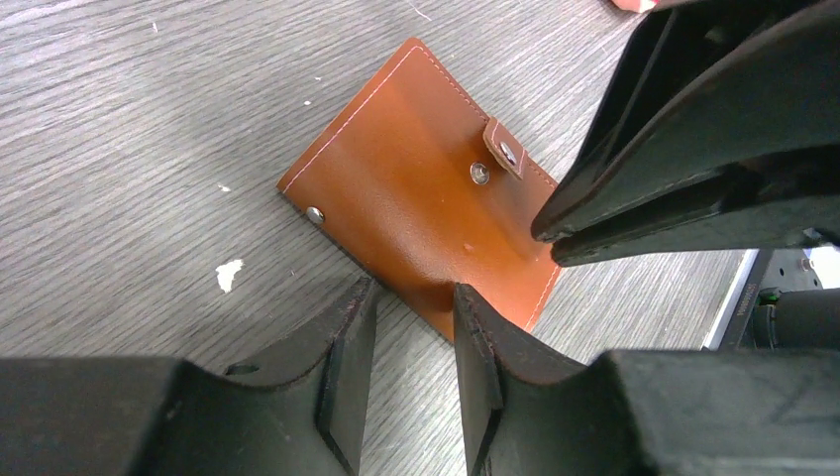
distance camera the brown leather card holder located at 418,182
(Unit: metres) 0.148 metres
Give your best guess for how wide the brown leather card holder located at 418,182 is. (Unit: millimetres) 102 millimetres
